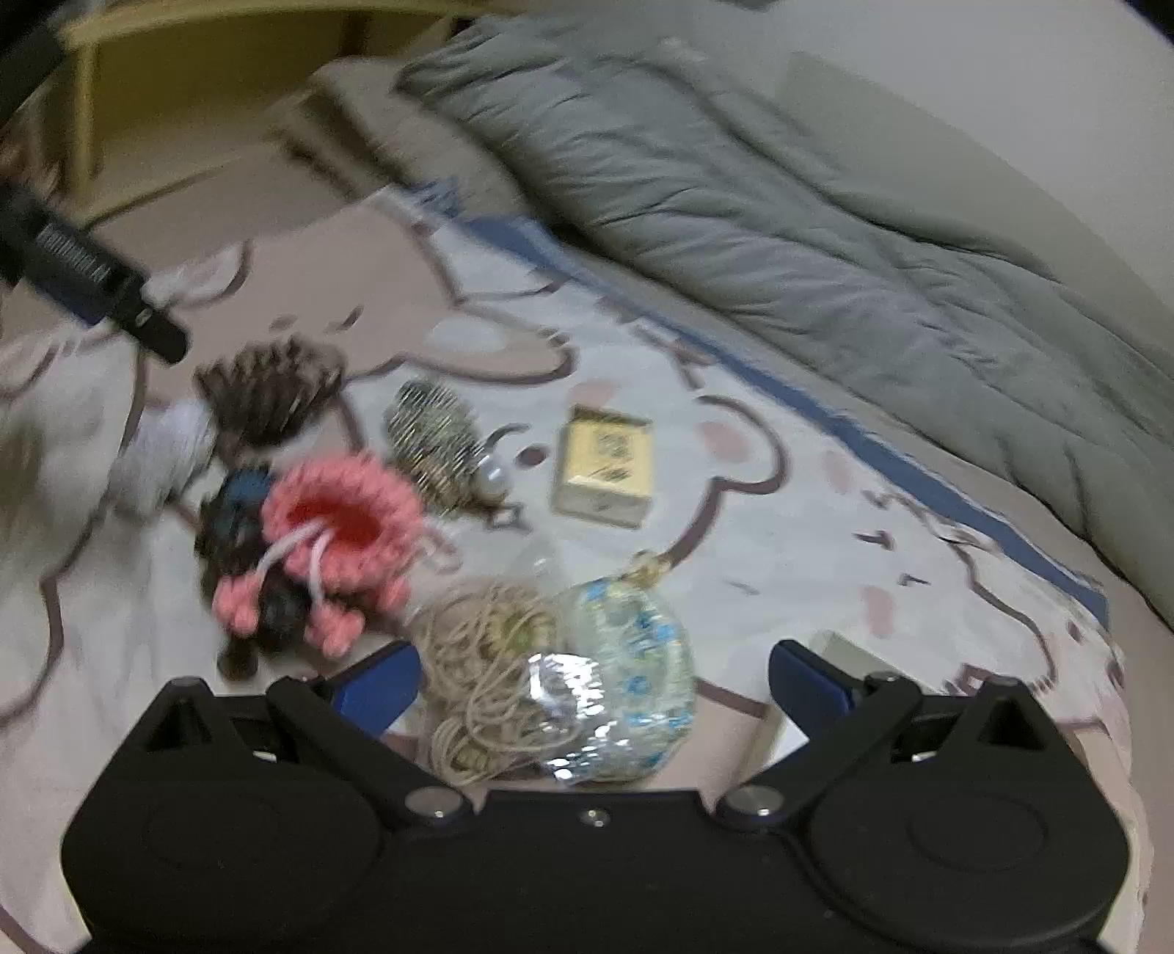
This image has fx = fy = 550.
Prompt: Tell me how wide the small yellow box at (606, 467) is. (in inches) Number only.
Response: 2.3

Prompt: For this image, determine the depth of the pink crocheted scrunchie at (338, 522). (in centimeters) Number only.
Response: 18.8

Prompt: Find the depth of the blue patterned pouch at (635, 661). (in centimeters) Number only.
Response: 23.2

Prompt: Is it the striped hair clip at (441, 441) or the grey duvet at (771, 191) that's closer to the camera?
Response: striped hair clip

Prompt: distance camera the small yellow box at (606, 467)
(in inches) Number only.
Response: 12.6

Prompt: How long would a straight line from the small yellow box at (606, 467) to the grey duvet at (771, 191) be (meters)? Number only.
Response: 0.590

